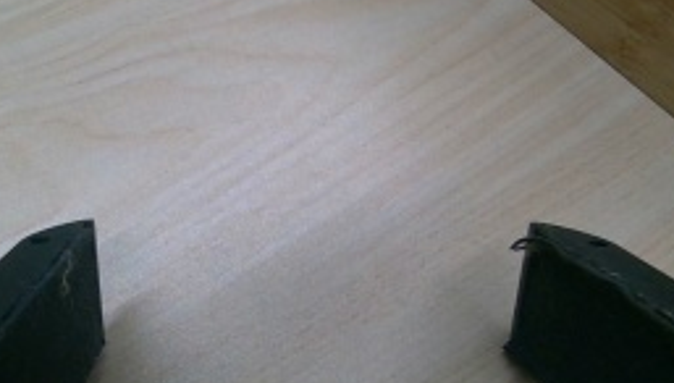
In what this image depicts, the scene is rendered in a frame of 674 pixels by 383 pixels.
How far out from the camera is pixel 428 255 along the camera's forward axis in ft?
0.367

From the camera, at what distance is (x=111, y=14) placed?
0.458 ft

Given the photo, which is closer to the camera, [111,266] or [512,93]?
[111,266]

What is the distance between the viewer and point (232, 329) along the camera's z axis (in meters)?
0.099

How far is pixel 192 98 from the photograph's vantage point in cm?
12.7

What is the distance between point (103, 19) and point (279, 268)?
0.081 m

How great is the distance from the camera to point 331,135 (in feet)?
0.412

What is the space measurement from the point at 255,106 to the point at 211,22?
3.0 cm

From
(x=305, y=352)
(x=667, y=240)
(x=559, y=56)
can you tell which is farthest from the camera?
(x=559, y=56)

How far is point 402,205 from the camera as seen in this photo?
11.7 centimetres

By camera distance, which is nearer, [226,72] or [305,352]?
[305,352]

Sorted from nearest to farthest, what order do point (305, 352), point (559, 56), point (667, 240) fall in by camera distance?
point (305, 352), point (667, 240), point (559, 56)

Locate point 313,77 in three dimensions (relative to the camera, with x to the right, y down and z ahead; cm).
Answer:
(-0.6, -2.6, 13.4)

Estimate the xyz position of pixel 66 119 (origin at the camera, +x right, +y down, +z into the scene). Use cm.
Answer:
(-6.0, -1.6, 12.0)

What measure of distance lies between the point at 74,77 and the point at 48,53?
0.036ft

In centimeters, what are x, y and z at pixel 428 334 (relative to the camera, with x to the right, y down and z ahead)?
(1.6, 2.6, 10.3)

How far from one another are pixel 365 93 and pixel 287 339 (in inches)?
2.41

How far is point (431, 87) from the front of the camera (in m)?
0.136

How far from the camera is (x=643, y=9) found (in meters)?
0.134

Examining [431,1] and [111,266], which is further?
[431,1]

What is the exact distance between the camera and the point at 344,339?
100 millimetres

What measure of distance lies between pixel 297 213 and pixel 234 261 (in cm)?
1.6

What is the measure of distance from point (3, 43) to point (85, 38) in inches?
0.78
